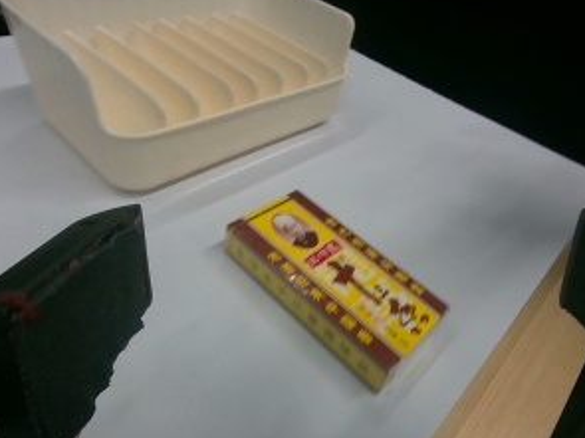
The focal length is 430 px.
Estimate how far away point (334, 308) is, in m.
0.218
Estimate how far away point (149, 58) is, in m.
0.330
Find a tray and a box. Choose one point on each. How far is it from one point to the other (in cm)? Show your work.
Tray: pixel (133, 153), depth ≈ 25.7 cm
Box: pixel (338, 286), depth ≈ 22.9 cm
Difference in the image plane ≈ 14.2 cm
Depth difference = 25.7 − 22.9 = 2.8 cm
Total distance = √(difference in the image plane² + depth difference²) = √(14.2² + 2.8²) = 14.5 cm
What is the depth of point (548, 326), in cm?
26.6
